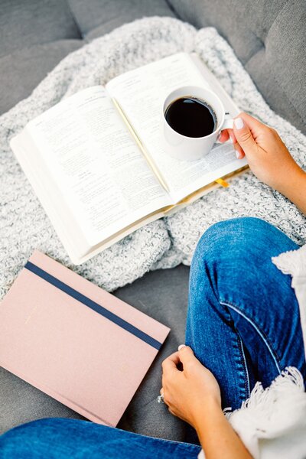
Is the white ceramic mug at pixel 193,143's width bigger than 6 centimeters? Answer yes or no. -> Yes
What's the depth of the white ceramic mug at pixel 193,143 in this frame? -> 0.697 meters
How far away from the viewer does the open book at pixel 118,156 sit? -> 0.737 meters
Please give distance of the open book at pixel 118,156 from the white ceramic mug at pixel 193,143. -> 0.112 meters
